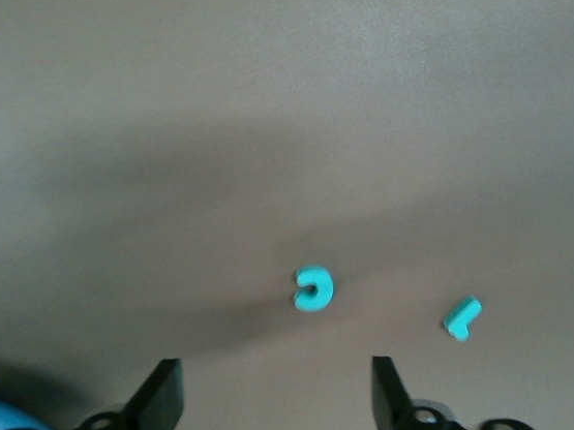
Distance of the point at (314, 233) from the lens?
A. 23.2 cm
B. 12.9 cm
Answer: A
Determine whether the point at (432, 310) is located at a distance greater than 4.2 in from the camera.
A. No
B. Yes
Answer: B
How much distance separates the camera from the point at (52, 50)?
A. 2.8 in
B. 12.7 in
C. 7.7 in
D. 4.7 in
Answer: C
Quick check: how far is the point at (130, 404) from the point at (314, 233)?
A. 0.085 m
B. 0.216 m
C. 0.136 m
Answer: C
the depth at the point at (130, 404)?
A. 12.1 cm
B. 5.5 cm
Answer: A
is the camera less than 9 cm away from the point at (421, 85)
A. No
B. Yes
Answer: A
